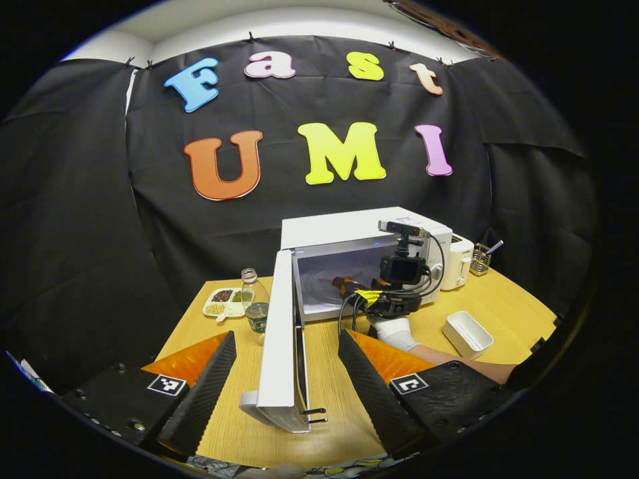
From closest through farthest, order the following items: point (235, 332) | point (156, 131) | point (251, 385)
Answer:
point (251, 385) → point (235, 332) → point (156, 131)

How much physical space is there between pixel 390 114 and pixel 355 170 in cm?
37.8

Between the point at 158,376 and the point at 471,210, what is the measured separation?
1241mm

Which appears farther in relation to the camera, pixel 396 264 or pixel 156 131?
pixel 156 131

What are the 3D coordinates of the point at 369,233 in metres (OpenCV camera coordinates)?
(0.107, -0.014, 0.448)

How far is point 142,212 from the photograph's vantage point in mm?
605

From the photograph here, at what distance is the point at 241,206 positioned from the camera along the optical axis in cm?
74.0

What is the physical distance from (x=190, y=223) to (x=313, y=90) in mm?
800

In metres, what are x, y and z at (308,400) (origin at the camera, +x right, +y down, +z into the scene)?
(-0.006, 0.321, 0.272)

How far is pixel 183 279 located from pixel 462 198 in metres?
1.374

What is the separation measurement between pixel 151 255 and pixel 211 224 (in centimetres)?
29.6

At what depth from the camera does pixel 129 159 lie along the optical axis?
532 mm

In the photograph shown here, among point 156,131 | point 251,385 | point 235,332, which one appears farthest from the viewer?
point 156,131

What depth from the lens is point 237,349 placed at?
0.401 metres

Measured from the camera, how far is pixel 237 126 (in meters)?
0.664

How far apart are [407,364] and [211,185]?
80.8 cm

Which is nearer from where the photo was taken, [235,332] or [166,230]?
[235,332]

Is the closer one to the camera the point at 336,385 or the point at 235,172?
the point at 336,385

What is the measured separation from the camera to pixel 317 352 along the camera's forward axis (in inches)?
15.92

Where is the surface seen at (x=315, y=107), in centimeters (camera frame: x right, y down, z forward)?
(0.3, -61.1, 71.4)

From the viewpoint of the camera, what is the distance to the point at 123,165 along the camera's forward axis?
19.32 inches

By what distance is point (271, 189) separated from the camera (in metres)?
0.759

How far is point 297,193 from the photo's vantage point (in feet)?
2.587
